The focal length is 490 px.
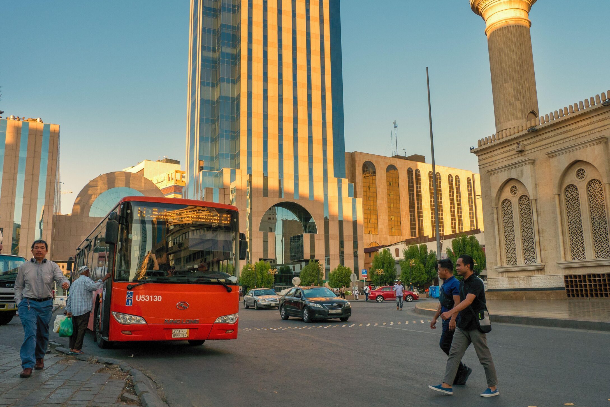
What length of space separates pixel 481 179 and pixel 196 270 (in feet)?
91.1

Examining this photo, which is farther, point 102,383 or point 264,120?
point 264,120

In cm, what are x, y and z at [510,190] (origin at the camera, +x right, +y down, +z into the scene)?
(1307, -81, 3177)

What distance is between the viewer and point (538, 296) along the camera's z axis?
29.2 metres

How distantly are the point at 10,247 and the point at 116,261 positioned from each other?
234 ft

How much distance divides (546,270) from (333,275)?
43.7 meters

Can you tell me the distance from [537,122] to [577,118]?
11.1 ft

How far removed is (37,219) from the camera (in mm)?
72296

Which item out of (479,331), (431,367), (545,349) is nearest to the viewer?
(479,331)

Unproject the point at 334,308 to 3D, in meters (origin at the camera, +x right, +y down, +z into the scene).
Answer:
(1.14, 4.09, 19.25)

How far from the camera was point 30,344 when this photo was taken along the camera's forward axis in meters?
6.83

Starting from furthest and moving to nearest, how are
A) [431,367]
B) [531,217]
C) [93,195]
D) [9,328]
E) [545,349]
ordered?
[93,195]
[531,217]
[9,328]
[545,349]
[431,367]

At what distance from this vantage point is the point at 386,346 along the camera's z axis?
36.7 ft

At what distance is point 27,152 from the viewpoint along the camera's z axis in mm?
73868

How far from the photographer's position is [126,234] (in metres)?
9.39

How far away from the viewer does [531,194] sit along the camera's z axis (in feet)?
97.5

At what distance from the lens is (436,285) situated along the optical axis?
178ft

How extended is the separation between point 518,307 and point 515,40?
19.5m

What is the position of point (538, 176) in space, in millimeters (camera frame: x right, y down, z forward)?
(13867, -1604, 29596)

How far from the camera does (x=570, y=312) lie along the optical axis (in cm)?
1836

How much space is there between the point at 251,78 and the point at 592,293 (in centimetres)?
6295

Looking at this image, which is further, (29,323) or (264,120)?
(264,120)

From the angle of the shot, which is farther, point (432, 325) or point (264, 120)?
point (264, 120)
